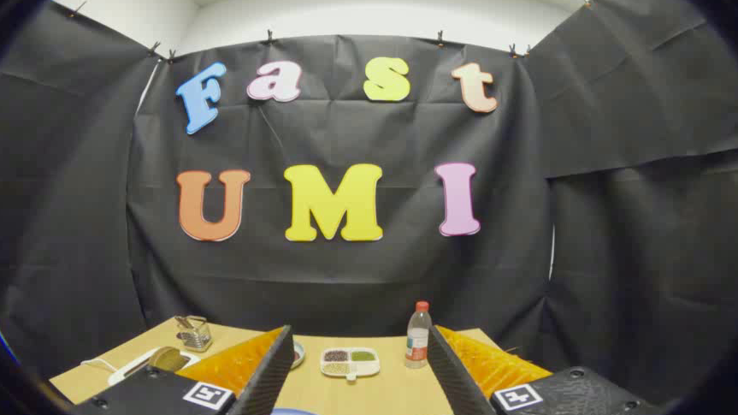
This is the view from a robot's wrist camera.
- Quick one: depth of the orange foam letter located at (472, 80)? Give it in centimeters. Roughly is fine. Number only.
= 103
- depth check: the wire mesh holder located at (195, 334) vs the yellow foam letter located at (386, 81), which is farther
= yellow foam letter
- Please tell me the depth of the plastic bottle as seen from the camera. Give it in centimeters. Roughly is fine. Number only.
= 62
